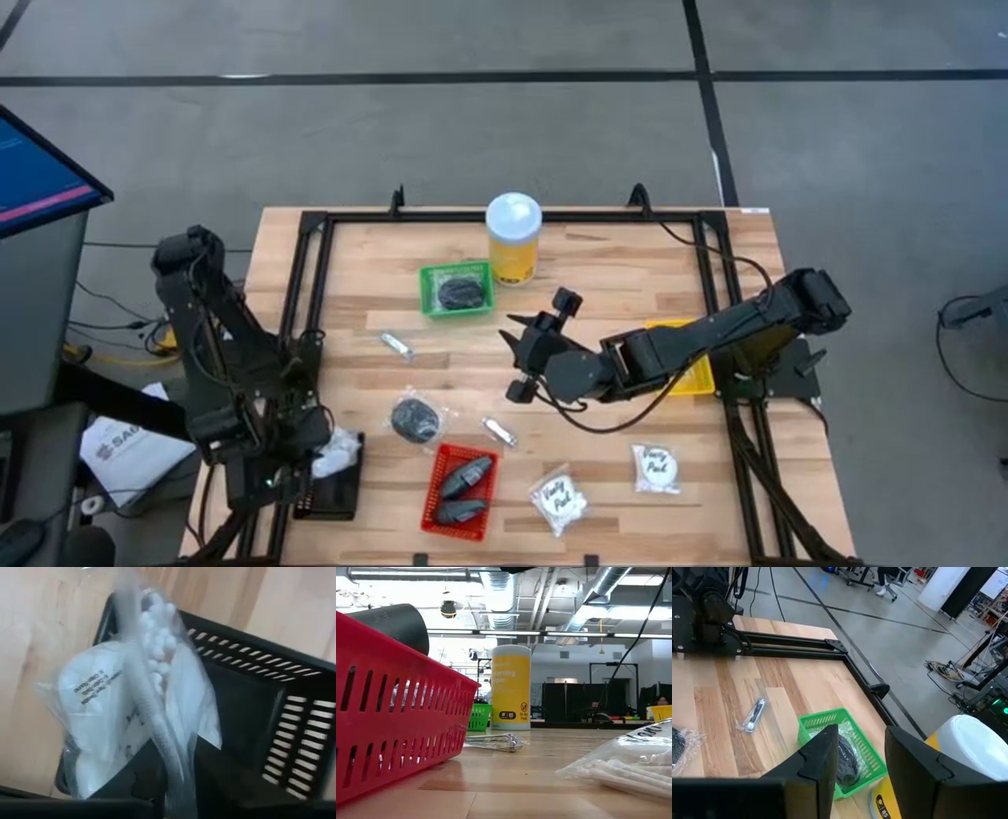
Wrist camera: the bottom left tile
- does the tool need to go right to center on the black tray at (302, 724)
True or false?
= true
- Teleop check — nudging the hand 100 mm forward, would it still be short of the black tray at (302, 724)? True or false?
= false
